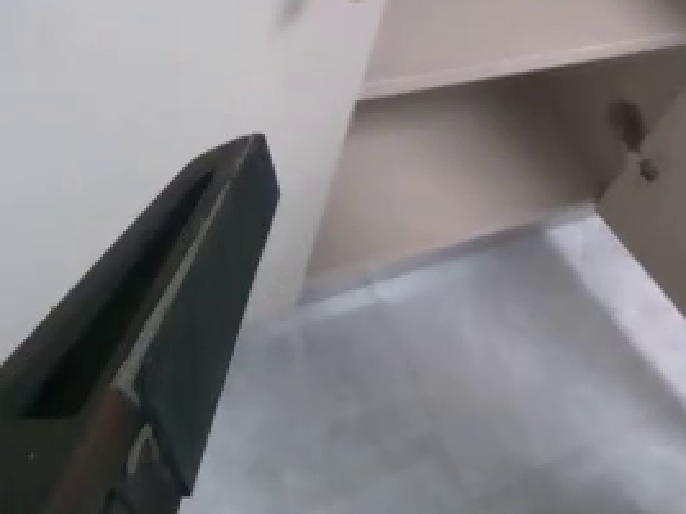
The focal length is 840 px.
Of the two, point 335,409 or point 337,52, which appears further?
point 335,409

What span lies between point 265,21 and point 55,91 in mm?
116

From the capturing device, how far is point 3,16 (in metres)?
0.42

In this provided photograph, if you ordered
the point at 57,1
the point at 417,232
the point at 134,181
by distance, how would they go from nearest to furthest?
the point at 57,1 → the point at 134,181 → the point at 417,232

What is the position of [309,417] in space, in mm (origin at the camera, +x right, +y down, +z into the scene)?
(-29, 169, 928)

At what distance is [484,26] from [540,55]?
0.170ft

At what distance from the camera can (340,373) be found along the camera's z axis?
96.0cm

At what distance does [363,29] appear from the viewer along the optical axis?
51.8 cm

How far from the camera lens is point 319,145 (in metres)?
0.61

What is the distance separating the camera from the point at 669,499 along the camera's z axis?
0.94 metres

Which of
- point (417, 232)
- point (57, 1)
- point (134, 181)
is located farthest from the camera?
point (417, 232)

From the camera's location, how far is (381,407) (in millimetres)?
948

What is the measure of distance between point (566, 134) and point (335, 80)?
519 mm

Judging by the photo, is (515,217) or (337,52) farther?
(515,217)

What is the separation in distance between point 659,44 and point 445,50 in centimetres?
22.4

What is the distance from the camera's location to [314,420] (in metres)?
0.93

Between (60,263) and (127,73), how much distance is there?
0.615ft

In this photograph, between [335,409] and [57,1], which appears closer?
[57,1]

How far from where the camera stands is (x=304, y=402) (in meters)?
0.94

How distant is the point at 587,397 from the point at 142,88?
691mm

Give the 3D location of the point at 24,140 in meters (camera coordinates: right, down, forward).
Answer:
(-0.170, -0.066, 0.501)

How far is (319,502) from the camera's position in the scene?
88.6cm

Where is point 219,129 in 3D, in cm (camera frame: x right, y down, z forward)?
(-7.5, -8.2, 55.5)
